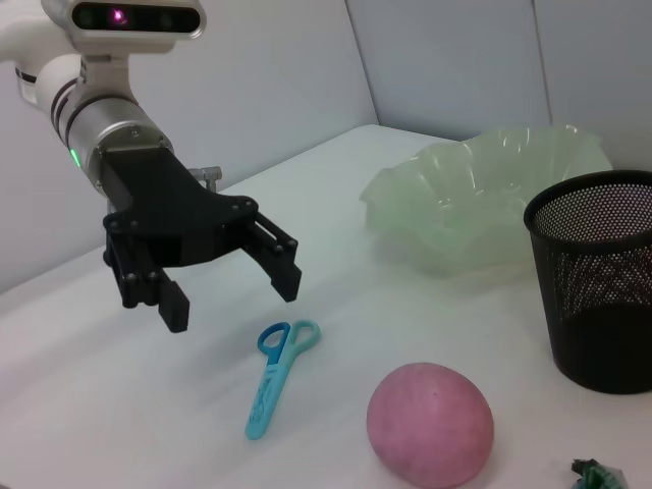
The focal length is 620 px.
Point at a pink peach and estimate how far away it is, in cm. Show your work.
Pixel: (430, 422)
Endpoints: (372, 397), (489, 455)
Size in the image = √((489 − 372)² + (455 − 397)²) = 131 px
True size ≈ 6.7 cm
Distance from the camera = focal length × true size ÷ size in the image = 620 × 6.7 ÷ 131 = 31.7 cm
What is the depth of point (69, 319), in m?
0.67
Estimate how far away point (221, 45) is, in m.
0.86
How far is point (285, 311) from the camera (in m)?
0.55
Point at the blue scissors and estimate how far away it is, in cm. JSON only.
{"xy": [276, 372], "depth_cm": 46.0}
